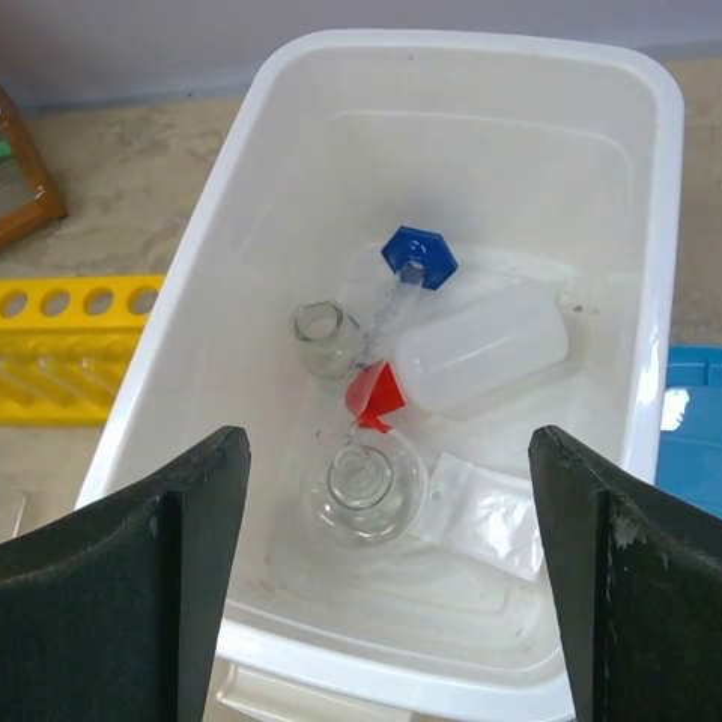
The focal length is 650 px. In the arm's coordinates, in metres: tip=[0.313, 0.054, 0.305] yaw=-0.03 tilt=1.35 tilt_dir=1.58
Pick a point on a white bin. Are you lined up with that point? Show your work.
White bin: at (492, 139)
Where the gripper would land if lowered vertically: (465, 594)
Gap right in the picture ≈ 0.037 m
Gap up in the picture ≈ 0.253 m
Picture right, in the arm's axes = (cos(yaw), sin(yaw)) = (cos(-0.03), sin(-0.03)) = (1.000, -0.030)
Picture up, in the arm's axes = (-sin(yaw), cos(yaw)) = (0.030, 1.000)
Move = gap right × picture right + gap up × picture up = 0.037 × (1.000, -0.030) + 0.253 × (0.030, 1.000) = (0.045, 0.252) m
Target = tip + move = (0.313, 0.054) + (0.045, 0.252) = (0.358, 0.306) m
Distance to move = √(0.045² + 0.252²) = 0.256 m
Lined up (within 0.02 m)? 0.256 ≥ 0.02, so no
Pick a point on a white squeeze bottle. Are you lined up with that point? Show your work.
White squeeze bottle: at (501, 339)
Where the gripper would land if lowered vertically: (465, 594)
Gap right in the picture ≈ 0.034 m
Gap up in the picture ≈ 0.150 m
Picture right, in the arm's axes = (cos(yaw), sin(yaw)) = (cos(-0.03), sin(-0.03)) = (1.000, -0.030)
Picture up, in the arm's axes = (-sin(yaw), cos(yaw)) = (0.030, 1.000)
Move = gap right × picture right + gap up × picture up = 0.034 × (1.000, -0.030) + 0.150 × (0.030, 1.000) = (0.038, 0.149) m
Target = tip + move = (0.313, 0.054) + (0.038, 0.149) = (0.351, 0.203) m
Distance to move = √(0.038² + 0.149²) = 0.154 m
Lined up (within 0.02 m)? 0.154 ≥ 0.02, so no
